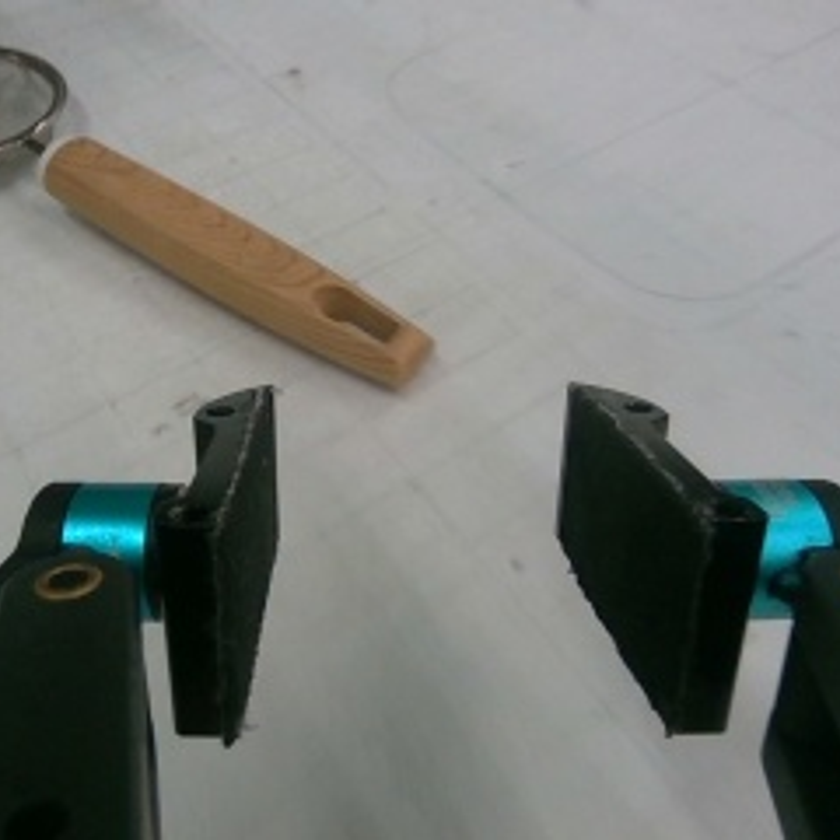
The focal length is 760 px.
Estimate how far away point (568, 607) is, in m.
0.15
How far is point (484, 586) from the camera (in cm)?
15.4
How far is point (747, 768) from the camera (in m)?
0.13
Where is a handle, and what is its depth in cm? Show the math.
Position in the image: (215, 253)
Edge pixels: (214, 299), (254, 229)
Size in pixels = sqrt((254 - 214)^2 + (299 - 229)^2) = 81 px
Real size ≈ 2.0 cm
Depth = focal length * real size / size in pixels = 760 * 2.0 / 81 = 18.8 cm
